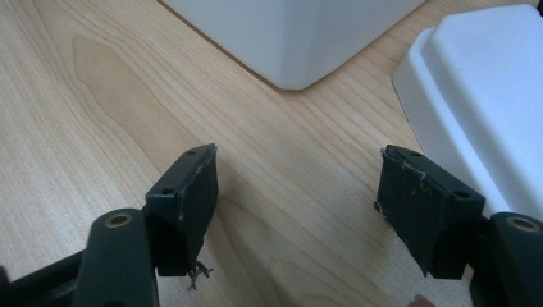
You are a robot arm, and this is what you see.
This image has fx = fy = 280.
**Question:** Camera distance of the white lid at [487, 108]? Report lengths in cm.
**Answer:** 9.4 cm

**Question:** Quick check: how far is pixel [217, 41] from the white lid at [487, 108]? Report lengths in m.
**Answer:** 0.118 m

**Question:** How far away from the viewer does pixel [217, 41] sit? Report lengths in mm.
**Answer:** 140 mm

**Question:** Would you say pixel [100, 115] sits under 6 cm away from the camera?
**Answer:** no

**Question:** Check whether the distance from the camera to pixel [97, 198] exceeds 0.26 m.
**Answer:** no

